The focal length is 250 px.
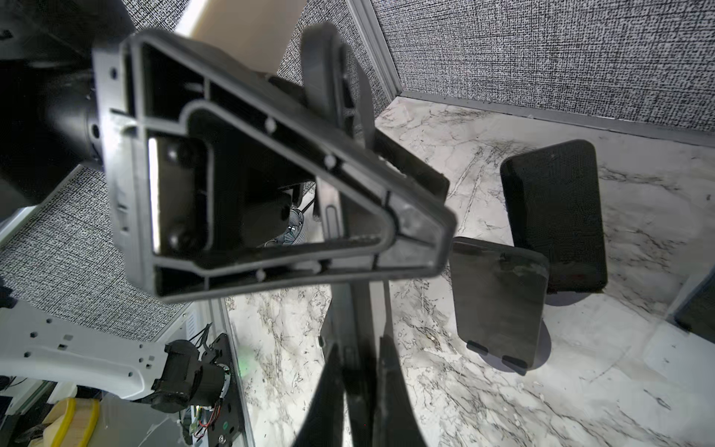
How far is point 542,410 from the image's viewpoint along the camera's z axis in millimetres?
259

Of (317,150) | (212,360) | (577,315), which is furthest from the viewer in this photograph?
(212,360)

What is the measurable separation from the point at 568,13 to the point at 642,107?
16.7cm

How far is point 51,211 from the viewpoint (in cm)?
50.4

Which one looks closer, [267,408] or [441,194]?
[441,194]

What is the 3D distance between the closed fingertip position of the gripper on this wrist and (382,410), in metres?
0.031

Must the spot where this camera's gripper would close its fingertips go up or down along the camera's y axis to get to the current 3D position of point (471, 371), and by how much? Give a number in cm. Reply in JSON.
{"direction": "down", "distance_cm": 12.9}

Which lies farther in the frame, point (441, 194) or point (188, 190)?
point (441, 194)

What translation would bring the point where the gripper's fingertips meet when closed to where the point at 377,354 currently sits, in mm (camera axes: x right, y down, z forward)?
(11, -6, -9)

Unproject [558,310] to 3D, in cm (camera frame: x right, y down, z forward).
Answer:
(24.9, 10.6, 29.4)

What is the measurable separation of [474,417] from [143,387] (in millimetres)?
437

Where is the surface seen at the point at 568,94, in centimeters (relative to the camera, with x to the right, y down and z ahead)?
(37.9, -19.2, 42.6)

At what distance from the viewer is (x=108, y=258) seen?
1.927 ft

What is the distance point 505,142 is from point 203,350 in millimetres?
759

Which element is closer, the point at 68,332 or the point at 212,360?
the point at 68,332

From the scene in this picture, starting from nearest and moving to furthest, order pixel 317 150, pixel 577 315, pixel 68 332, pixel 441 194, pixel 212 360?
pixel 317 150
pixel 441 194
pixel 577 315
pixel 68 332
pixel 212 360

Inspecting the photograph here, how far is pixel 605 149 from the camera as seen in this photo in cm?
36.0

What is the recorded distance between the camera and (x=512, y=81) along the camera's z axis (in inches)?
19.23

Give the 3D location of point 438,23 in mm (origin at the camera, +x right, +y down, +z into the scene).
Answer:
(193, -378, 528)

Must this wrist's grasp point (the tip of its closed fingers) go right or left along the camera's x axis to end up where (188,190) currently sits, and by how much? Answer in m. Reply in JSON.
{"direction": "left", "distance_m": 0.042}

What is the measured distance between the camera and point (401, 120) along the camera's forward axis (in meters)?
0.654

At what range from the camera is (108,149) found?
0.071 m

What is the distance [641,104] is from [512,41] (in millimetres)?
207

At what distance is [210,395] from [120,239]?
20.07 inches

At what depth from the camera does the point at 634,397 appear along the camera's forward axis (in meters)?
0.234

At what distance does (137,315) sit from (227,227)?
837mm

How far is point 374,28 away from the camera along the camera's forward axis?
0.664 meters
